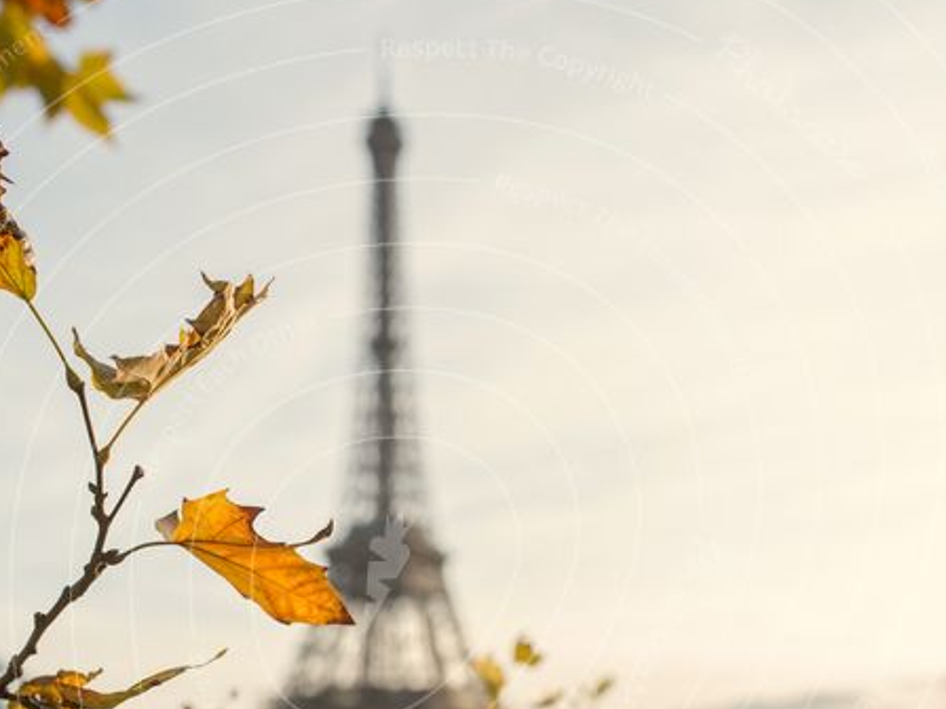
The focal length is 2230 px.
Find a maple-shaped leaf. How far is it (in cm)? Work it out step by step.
Position in the image: (256, 560)
Opposite edges: (180, 509), (351, 621)
Size in pixels = sqrt((351 - 180)**2 + (621 - 509)**2) = 204 px
Real size ~ 9.1 cm
Depth = focal length * real size / size in pixels = 2230 * 9.1 / 204 = 99.5 cm
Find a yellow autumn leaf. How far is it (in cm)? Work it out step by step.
Position in the image: (180, 351)
Opposite edges: (100, 391), (269, 288)
Size in pixels = sqrt((269 - 100)**2 + (391 - 288)**2) = 198 px
Real size ~ 8.4 cm
Depth = focal length * real size / size in pixels = 2230 * 8.4 / 198 = 94.6 cm
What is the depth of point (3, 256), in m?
0.97
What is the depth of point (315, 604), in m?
0.99
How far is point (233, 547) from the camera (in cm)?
99.1
